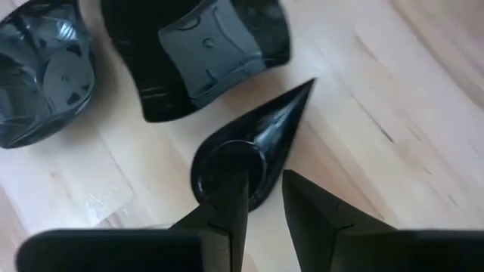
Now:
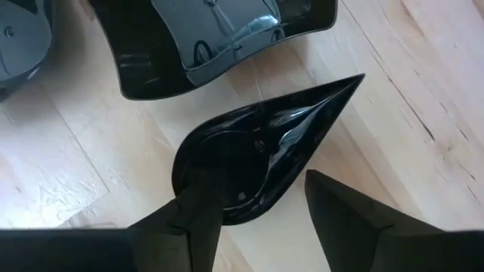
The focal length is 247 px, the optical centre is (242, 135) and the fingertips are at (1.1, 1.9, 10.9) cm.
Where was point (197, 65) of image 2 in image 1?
[200, 93]
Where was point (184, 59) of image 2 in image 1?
[189, 89]
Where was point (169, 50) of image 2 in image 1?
[179, 83]
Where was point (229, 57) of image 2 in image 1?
[223, 85]
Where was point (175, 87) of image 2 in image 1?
[183, 110]
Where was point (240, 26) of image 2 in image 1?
[232, 62]
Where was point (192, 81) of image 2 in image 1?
[196, 105]
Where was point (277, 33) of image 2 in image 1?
[259, 66]
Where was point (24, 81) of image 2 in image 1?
[76, 112]
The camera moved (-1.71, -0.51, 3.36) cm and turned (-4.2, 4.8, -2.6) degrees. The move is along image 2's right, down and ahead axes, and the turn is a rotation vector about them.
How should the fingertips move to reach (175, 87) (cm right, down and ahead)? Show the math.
Same point in image 1: (183, 110)
Lens distortion: small, but there's too little parallax to triangulate reliably
Depth ≈ 9.8 cm
Right of the camera = (x − centre x) × depth / focal length = (175 − 242) × 9.8 / 247 = -2.7 cm
Down from the camera = (y − centre y) × depth / focal length = (87 − 135) × 9.8 / 247 = -1.9 cm
From the fingertips = (right, down, depth) − fingertips = (-2.7, -1.9, 9.8) − (1.1, 1.9, 10.9) = (-3.8, -3.8, -1.1) cm
If I closed now, would that point be between the fingertips? no
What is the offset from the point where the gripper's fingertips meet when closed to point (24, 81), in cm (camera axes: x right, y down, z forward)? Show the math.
Same point in image 1: (76, 112)
Lens distortion: small
Without the rotation = (76, 112) rotated by (4.2, -4.8, 2.6) degrees = (44, 83)
Shift in x = 44 − 24 = 20 px
Pixels from centre = 44 − 242 = -198 px
Depth = (focal length × move right − pixels from centre × move ahead) / shift = (247 × (-1.71) − (-198) × 3.36) / 20 = (-422.37 − (-665.28)) / 20 = 242.91 / 20 = 12.1 cm
Right of the camera = (x − centre x) × depth / focal length = (24 − 242) × 12.1 / 247 = -10.7 cm
Down from the camera = (y − centre y) × depth / focal length = (81 − 135) × 12.1 / 247 = -2.6 cm
From the fingertips = (right, down, depth) − fingertips = (-10.7, -2.6, 12.1) − (1.1, 1.9, 10.9) = (-11.8, -4.5, 1.2) cm
If I closed now, would that point be between the fingertips? no
